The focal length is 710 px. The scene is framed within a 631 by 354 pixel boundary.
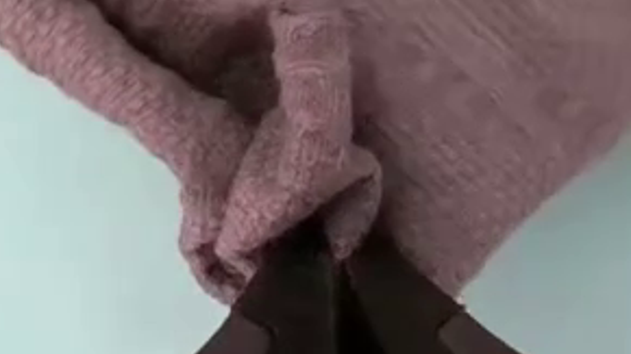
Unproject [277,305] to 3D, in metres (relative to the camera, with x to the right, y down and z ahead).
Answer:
(-0.004, 0.014, 0.076)

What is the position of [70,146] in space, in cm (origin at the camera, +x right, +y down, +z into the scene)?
(-7.0, -0.9, 19.7)

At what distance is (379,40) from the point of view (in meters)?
0.121

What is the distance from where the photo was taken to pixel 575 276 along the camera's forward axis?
0.489 ft

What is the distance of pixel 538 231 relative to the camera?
0.492 ft

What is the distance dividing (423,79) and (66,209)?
4.97 inches

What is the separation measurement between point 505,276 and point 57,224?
12.8 centimetres

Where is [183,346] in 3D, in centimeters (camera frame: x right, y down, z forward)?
(-3.7, 4.7, 19.6)

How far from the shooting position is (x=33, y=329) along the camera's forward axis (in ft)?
0.724

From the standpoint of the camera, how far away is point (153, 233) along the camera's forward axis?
0.191m

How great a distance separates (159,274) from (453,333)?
0.135m

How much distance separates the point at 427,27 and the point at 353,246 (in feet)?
0.147

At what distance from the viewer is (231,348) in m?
0.067

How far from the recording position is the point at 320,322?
0.241 ft

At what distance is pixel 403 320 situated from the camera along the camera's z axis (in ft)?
0.244

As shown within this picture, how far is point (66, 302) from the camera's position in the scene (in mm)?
212
